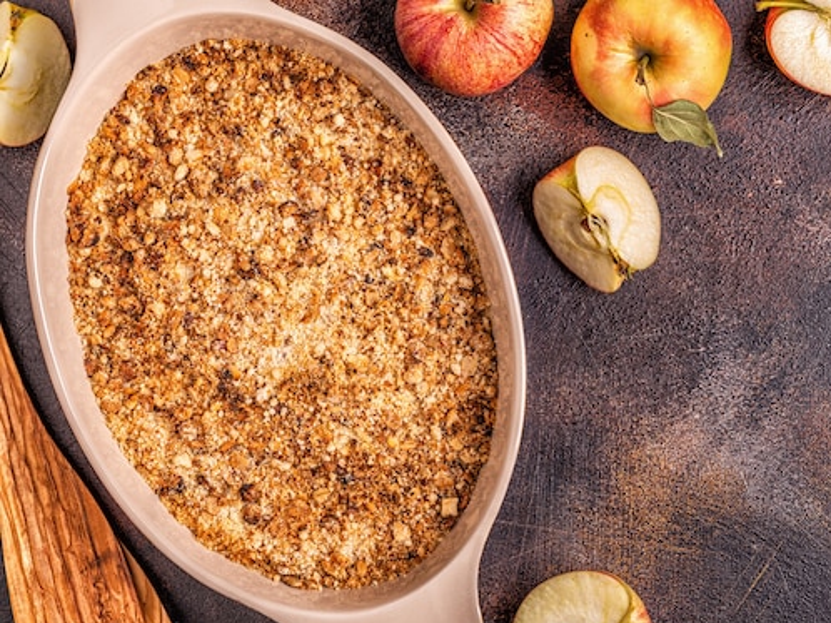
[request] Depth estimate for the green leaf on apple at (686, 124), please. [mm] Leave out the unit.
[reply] 699
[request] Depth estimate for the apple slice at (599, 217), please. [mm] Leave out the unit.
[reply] 705
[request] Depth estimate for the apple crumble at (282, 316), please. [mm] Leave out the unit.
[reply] 704
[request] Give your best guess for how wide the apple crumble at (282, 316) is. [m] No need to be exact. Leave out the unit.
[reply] 0.20
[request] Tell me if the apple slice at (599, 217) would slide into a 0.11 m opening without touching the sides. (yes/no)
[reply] yes
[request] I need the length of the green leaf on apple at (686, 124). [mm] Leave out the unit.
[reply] 37
